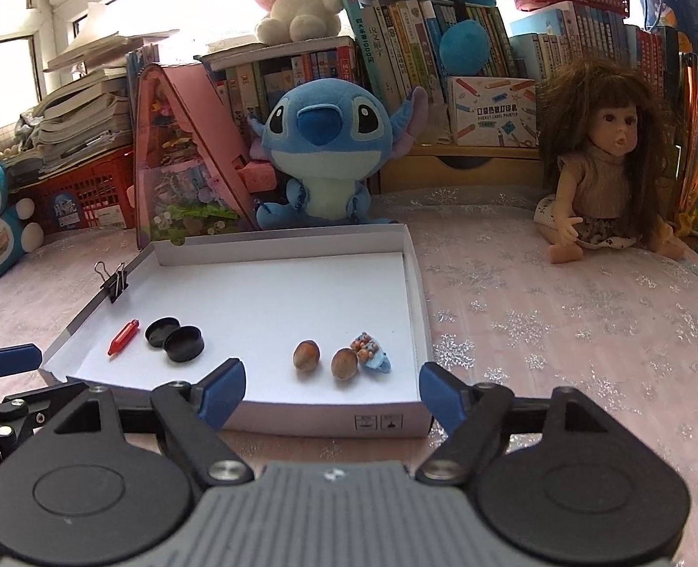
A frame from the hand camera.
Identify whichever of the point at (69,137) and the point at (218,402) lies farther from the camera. the point at (69,137)
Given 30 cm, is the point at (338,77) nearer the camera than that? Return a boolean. false
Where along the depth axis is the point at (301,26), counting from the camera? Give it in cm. roughly 42.0 cm
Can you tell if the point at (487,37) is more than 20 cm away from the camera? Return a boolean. true
